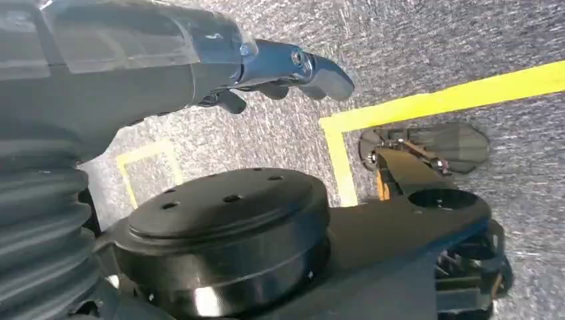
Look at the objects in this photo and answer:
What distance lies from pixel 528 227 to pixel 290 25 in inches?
23.47

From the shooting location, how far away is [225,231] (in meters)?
0.120

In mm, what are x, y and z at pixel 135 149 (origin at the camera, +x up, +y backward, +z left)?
(51, -1220, 651)

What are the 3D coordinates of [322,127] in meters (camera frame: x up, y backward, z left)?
(0.079, -0.653, -0.082)

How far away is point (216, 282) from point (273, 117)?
2.088ft

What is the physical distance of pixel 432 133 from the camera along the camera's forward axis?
51.7 centimetres

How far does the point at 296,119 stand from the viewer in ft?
2.266

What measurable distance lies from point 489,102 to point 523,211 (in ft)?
0.623

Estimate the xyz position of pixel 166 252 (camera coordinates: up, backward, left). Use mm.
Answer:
(-37, -117, 49)

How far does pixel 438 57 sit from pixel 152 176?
1.115 meters

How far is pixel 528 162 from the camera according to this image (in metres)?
0.447

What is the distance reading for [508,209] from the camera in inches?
18.82

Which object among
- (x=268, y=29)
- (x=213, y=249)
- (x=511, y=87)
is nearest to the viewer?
(x=213, y=249)

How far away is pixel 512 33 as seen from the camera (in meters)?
0.421

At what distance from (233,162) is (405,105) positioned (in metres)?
0.521

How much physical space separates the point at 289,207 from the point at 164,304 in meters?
0.070

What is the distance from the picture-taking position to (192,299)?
12.0 centimetres

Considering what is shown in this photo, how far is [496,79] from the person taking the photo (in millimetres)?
445

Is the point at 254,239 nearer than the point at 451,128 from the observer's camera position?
Yes

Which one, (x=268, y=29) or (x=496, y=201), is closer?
(x=496, y=201)

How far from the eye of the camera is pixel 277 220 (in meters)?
0.127

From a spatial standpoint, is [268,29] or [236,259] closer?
[236,259]

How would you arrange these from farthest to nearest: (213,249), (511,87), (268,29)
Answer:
(268,29)
(511,87)
(213,249)
